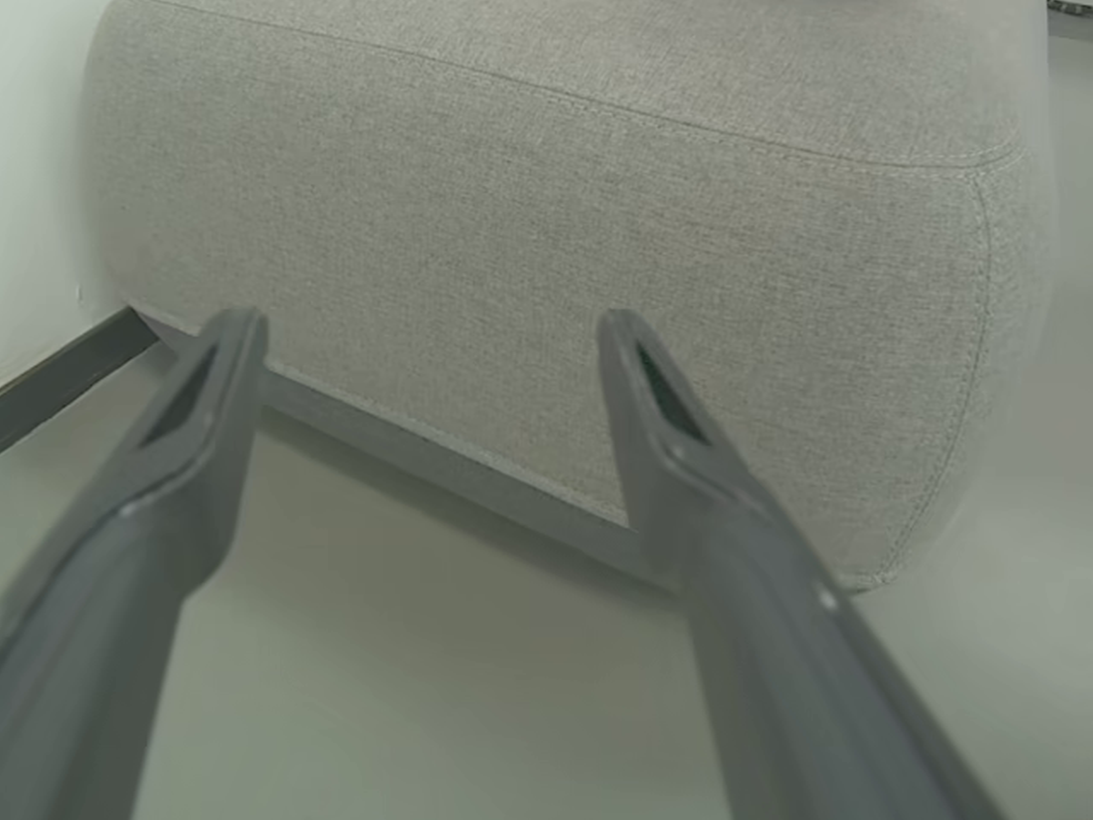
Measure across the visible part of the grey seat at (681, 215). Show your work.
True size ≈ 52.8 cm
Endpoints: (87, 146), (1048, 259)
Apparent size = sqrt((1048 - 87)^2 + (259 - 146)^2) = 968 px
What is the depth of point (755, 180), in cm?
34.7
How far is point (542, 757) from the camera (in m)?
0.450
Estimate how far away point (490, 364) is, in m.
0.439
